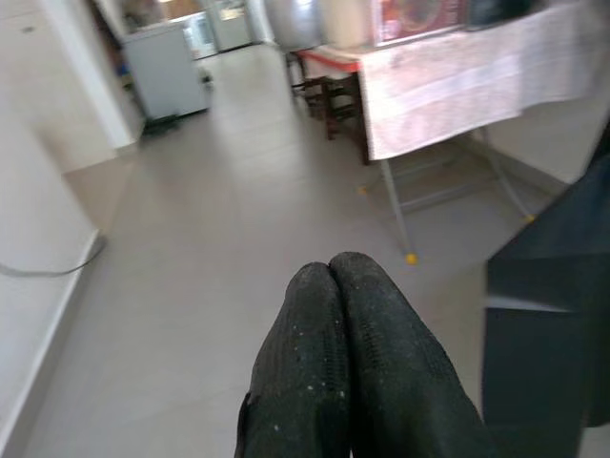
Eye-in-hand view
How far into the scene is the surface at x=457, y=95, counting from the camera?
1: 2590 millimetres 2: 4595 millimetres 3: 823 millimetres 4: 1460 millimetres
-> 3: 823 millimetres
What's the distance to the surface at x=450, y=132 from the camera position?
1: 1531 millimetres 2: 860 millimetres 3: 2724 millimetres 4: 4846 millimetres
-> 2: 860 millimetres
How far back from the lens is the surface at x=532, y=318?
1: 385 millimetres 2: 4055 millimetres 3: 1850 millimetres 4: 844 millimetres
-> 1: 385 millimetres
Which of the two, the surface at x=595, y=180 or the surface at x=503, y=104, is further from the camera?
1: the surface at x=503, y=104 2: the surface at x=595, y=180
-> 1: the surface at x=503, y=104
